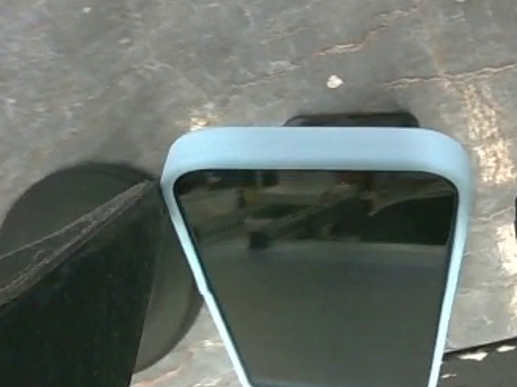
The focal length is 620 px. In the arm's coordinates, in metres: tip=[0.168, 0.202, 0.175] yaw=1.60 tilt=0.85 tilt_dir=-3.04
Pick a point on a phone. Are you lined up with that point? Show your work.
Phone: at (315, 278)
Spot straight below the gripper: (340, 199)
Error right in the picture: about -0.010 m
Error up in the picture: about -0.027 m
Picture right, in the arm's axes = (cos(yaw), sin(yaw)) = (cos(1.60), sin(1.60)) = (-0.029, 1.000)
Picture up, in the arm's axes = (-sin(yaw), cos(yaw)) = (-1.000, -0.029)
Move = error right * picture right + error up * picture up = -0.010 * (-0.029, 1.000) + (-0.027) * (-1.000, -0.029) = (0.027, -0.009) m
Target = tip + move = (0.168, 0.202) + (0.027, -0.009) = (0.195, 0.193) m
Length of the move = sqrt(0.027^2 + (-0.009)^2) = 0.028 m
Lined up (within 0.02 m)? 0.028 >= 0.02, so no
